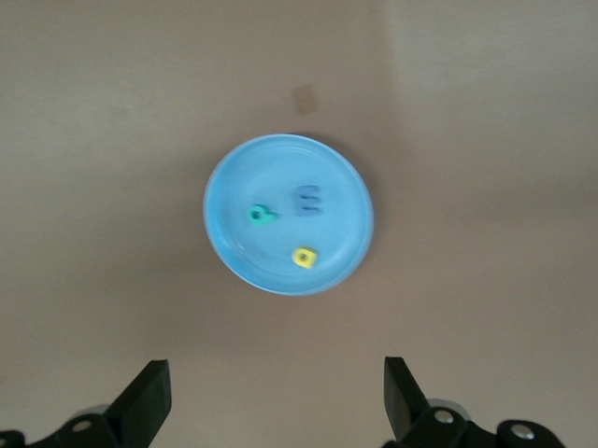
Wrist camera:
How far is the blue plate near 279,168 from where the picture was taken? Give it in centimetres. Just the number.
42.4

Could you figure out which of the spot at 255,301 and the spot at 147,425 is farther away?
spot at 255,301

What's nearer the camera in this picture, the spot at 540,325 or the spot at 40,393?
spot at 540,325

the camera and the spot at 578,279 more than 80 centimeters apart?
no

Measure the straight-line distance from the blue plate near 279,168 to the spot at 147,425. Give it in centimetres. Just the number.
32.9

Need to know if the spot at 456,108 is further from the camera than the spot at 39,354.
no

